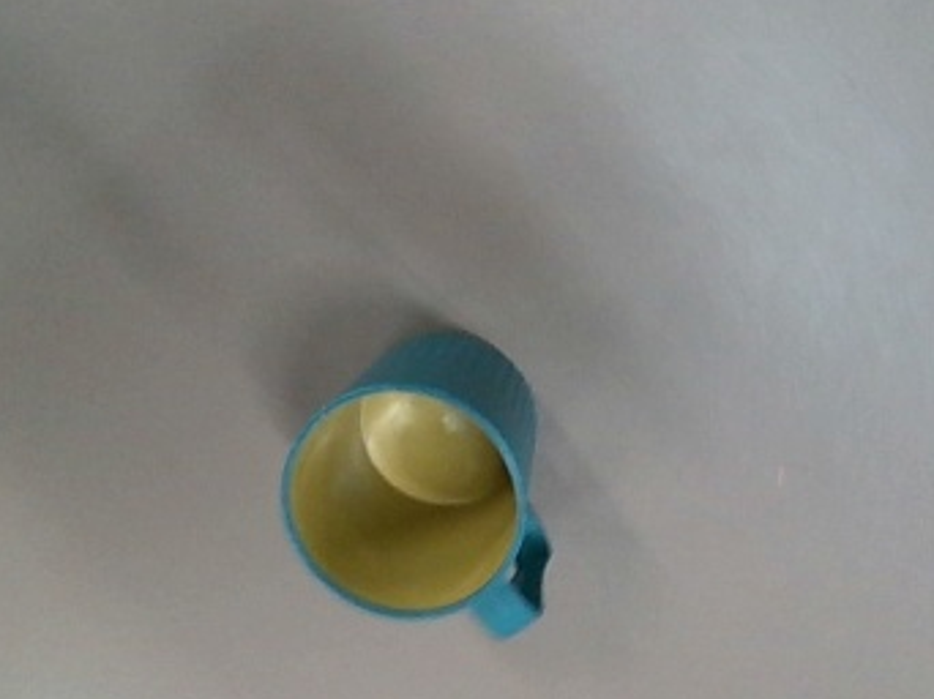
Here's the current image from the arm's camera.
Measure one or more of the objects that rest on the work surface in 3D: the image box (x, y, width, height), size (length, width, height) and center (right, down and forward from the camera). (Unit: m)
blue mug: [281, 330, 271, 309], [0.092, 0.088, 0.088], [-0.016, 0.044, 0.394] m

